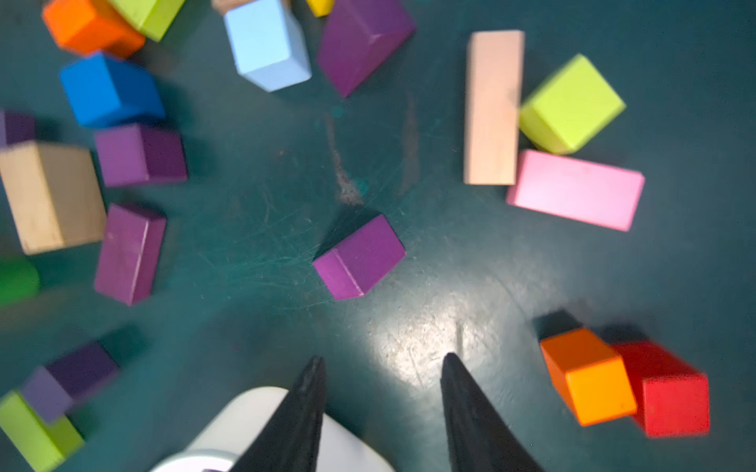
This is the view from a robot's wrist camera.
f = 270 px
**Always grabbing the rightmost remaining item in view, which of the light blue cube at (264, 30) or the wooden block at (494, 48) gets picked second?**
the light blue cube

**If the wooden block at (494, 48) were pushed a little toward the right edge of the frame, would it get farther from the centre?**
yes

**Judged from the camera's view, is the sentence 'the small purple brick at (140, 153) is not on the gripper's left' false or true?**
false

**Would cropping away the right half of this picture keep the light blue cube at (264, 30) in view?**
yes

**Sweeping a ruler's edge top-to-bottom across the picture, which object does it meet first, the small purple brick at (140, 153) or the light blue cube at (264, 30)?**
the light blue cube

**Ranking the objects by how close they appear to the image's bottom edge, closest first, does the wooden block at (494, 48) rank above the small purple brick at (140, 153)?**
no

